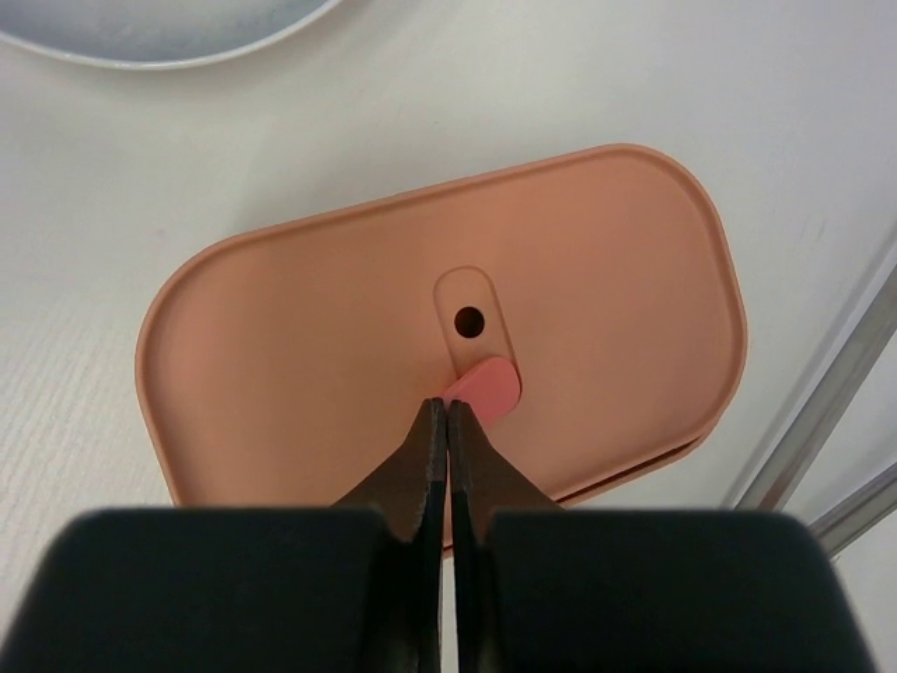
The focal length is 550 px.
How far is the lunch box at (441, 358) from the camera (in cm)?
16.7
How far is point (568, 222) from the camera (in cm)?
17.3
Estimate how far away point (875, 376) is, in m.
0.271
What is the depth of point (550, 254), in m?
0.170
